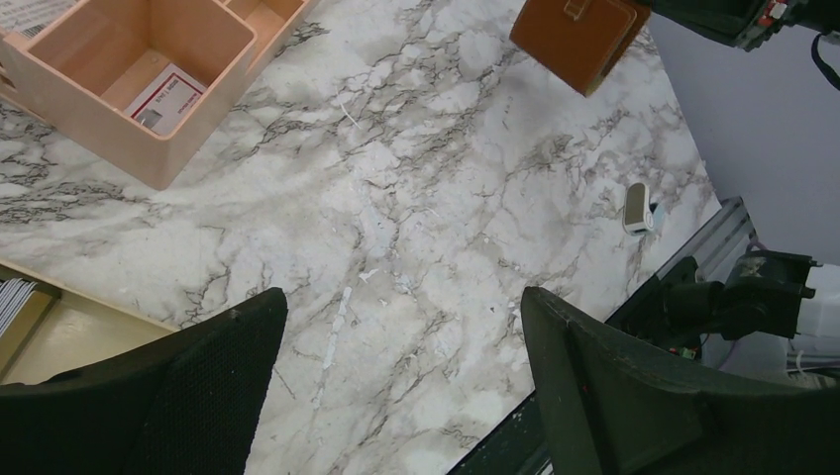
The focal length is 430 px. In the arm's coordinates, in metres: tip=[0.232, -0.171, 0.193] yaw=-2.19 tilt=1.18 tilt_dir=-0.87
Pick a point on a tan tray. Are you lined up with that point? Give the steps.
Tan tray: pixel (62, 89)
Spot straight below the gripper: (276, 322)
Error right in the picture ~ -0.122 m
Error up in the picture ~ 0.099 m
Picture right, in the arm's axes = (cos(yaw), sin(yaw)) = (cos(-2.19), sin(-2.19)) = (-0.580, -0.814)
Picture up, in the arm's axes = (-sin(yaw), cos(yaw)) = (0.814, -0.580)
Move = error right * picture right + error up * picture up = -0.122 * (-0.580, -0.814) + 0.099 * (0.814, -0.580) = (0.151, 0.042) m
New position = tip + move = (0.232, -0.171) + (0.151, 0.042) = (0.383, -0.129) m
Distance to move = sqrt(0.151**2 + 0.042**2) = 0.157 m
Lined up (within 0.02 m)? 0.157 >= 0.02, so no
